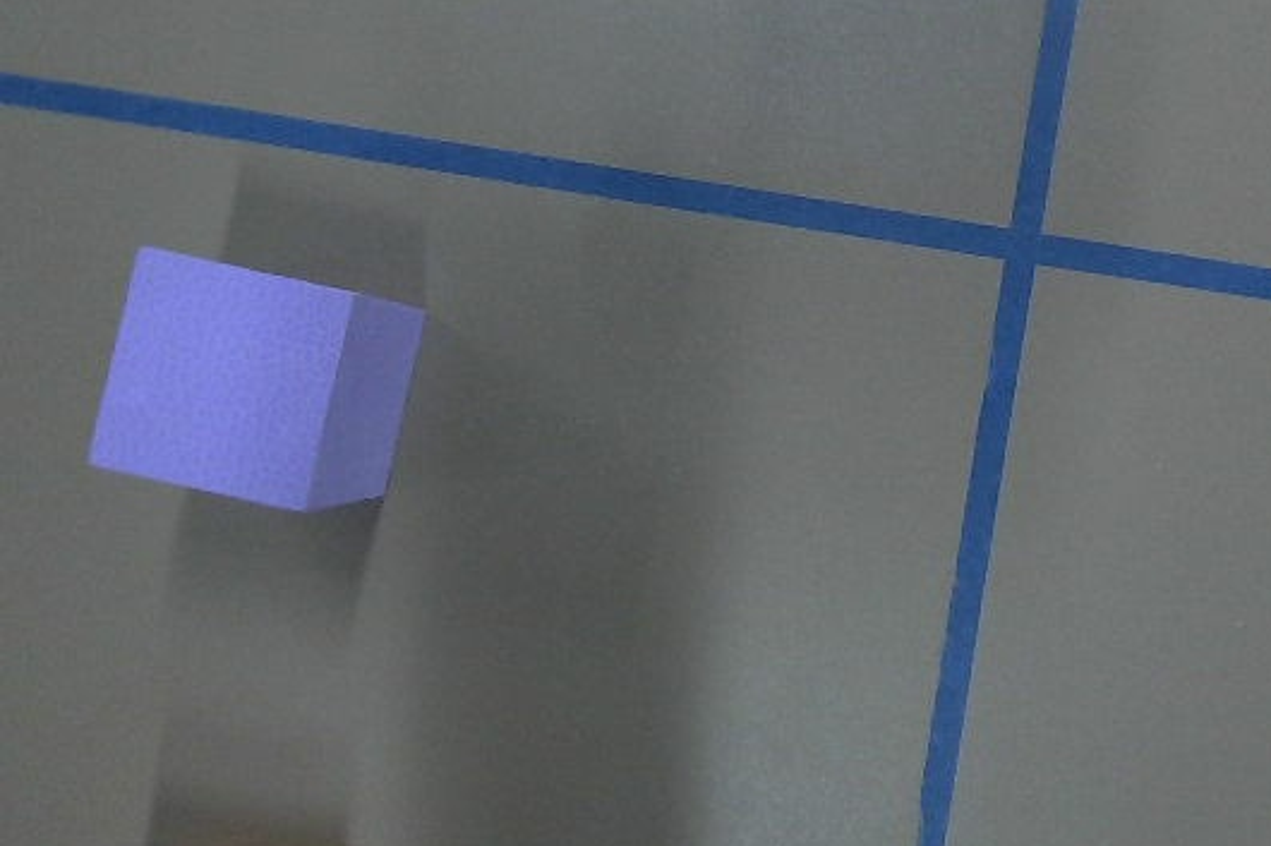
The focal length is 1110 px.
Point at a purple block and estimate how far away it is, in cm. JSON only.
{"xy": [257, 384], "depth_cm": 29.4}
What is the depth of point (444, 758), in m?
0.350
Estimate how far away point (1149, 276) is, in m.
0.351
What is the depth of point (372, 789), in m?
0.350
